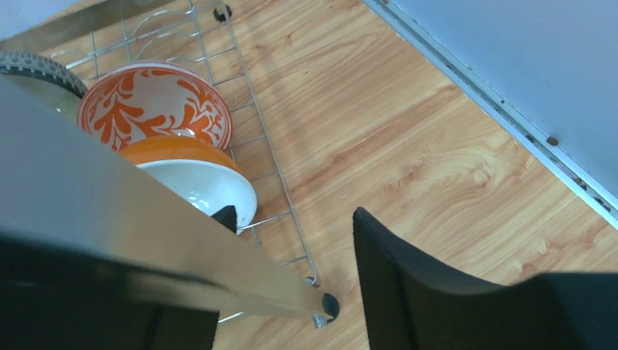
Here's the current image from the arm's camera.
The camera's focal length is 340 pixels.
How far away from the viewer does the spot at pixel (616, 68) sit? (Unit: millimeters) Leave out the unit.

262

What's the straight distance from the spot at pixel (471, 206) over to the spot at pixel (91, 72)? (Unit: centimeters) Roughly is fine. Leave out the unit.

47

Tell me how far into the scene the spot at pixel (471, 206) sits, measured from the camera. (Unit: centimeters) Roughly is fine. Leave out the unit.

30

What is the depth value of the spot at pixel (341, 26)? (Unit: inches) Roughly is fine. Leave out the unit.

16

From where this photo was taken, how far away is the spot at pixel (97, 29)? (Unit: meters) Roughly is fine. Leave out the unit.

0.47

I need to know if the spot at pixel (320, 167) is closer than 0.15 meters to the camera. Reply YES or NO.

NO.

